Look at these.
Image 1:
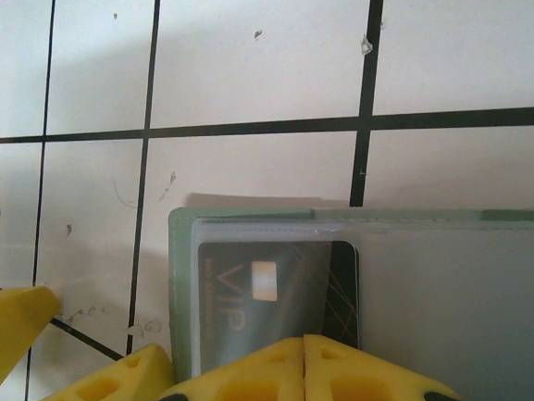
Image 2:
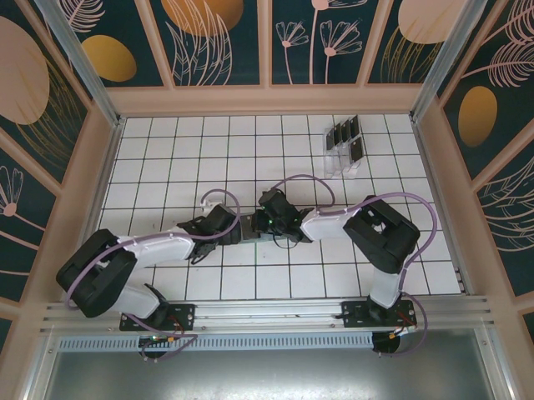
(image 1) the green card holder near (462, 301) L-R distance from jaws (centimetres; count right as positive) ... 4
